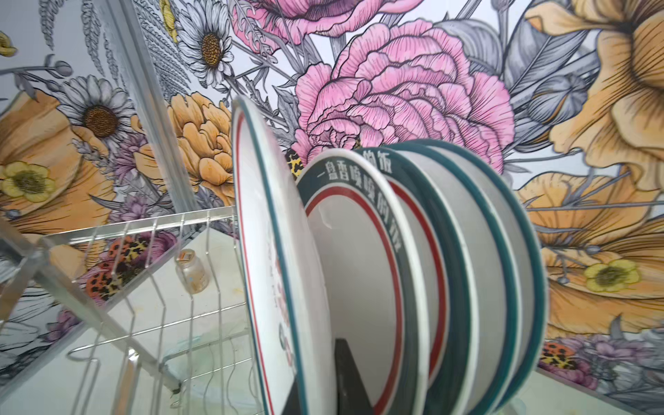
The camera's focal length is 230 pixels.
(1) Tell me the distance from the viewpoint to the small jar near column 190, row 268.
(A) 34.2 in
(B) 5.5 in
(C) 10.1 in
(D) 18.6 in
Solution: (D)
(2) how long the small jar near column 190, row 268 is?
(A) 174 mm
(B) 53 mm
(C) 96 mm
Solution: (C)
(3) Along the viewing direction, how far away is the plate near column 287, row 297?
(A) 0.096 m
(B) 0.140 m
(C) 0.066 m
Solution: (C)
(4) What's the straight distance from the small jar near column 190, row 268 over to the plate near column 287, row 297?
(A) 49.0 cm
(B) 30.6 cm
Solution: (A)
